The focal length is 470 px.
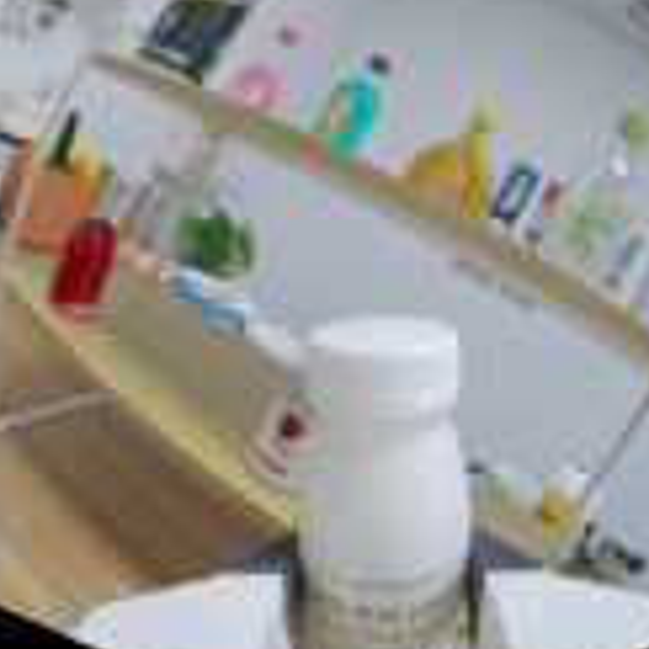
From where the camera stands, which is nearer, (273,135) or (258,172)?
(273,135)

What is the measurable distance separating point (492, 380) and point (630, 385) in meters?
0.66

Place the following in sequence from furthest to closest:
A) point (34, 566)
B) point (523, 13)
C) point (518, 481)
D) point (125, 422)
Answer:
point (523, 13) > point (518, 481) > point (125, 422) > point (34, 566)

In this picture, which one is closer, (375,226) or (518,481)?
(518,481)

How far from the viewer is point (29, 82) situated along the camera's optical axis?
2.659ft

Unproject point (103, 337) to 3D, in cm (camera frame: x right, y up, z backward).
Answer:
(-15.0, -1.0, -29.1)

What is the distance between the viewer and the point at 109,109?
42.93 inches

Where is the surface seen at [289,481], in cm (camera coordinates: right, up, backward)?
(-2.0, -8.4, -23.9)

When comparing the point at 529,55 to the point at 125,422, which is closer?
the point at 125,422

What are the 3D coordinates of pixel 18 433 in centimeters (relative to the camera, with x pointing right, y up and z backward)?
(-28.9, -10.4, -35.6)

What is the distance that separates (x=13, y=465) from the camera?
320mm

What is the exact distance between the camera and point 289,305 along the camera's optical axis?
87.26 inches

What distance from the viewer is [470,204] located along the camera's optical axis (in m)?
0.31

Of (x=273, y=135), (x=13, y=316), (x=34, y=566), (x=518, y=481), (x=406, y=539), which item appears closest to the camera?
(x=406, y=539)

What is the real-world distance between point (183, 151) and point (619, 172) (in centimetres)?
153.4

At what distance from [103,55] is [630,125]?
312 millimetres

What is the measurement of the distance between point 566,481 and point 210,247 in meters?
1.25

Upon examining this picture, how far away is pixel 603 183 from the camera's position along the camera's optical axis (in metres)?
0.18

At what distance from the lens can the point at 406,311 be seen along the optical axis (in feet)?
6.73

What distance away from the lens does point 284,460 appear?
0.771 feet

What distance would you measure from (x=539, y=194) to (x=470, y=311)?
611 mm

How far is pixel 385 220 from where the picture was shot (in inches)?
80.61

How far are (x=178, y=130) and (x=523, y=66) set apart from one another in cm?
157.1
